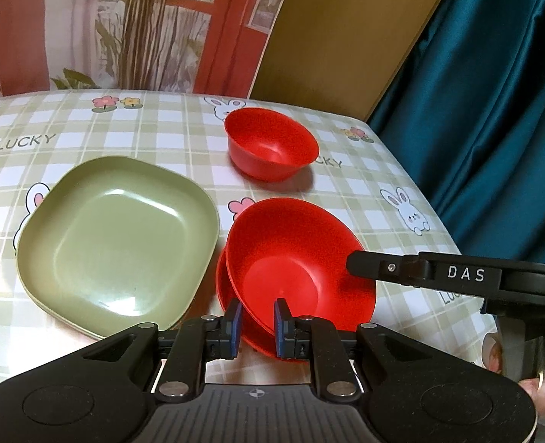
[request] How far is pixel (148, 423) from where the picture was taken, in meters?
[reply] ~0.043 m
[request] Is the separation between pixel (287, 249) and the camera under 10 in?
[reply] yes
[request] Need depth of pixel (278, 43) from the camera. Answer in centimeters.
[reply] ~42.0 cm
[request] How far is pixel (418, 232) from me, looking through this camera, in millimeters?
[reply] ~370 mm
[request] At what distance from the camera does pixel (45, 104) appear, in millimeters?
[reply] ~286 mm
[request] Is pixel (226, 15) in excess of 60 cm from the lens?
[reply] no
